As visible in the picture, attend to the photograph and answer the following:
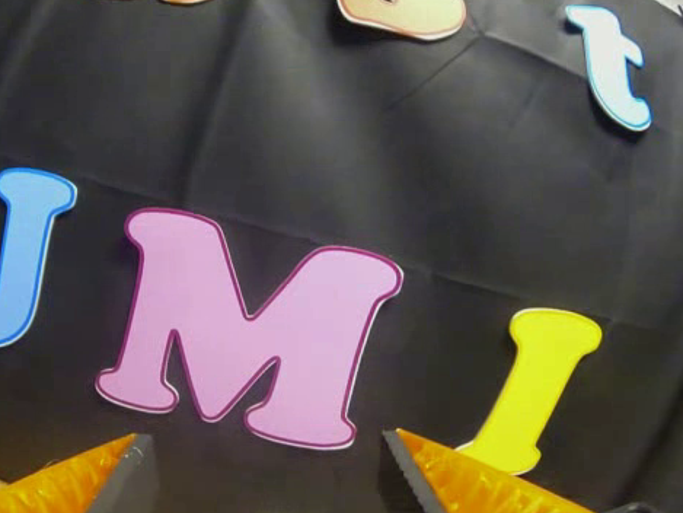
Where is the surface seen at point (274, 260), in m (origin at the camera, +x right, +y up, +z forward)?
(-0.080, -0.005, 0.561)

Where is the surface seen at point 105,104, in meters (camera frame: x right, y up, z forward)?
(-0.303, 0.229, 0.532)

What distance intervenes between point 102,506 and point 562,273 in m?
0.651

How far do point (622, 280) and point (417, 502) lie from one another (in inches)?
26.91

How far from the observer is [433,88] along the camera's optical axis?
611mm

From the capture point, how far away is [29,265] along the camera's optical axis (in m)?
0.508

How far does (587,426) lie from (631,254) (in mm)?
308

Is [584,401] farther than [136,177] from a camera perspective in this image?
Yes

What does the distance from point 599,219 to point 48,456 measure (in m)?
0.937

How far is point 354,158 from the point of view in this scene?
23.07 inches

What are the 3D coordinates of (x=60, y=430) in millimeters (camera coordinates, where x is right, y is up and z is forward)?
(-392, -293, 547)

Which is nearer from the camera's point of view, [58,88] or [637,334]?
[58,88]

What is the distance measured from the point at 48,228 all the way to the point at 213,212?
0.718ft

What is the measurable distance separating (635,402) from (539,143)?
503mm

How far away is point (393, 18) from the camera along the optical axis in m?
0.617

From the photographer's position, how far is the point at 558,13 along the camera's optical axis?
69.0 centimetres

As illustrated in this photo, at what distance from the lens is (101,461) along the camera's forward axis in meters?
0.114

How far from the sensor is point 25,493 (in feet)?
0.276

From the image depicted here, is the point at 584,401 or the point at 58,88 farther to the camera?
the point at 584,401

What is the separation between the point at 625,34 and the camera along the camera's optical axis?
0.729 m

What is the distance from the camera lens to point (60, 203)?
1.695ft
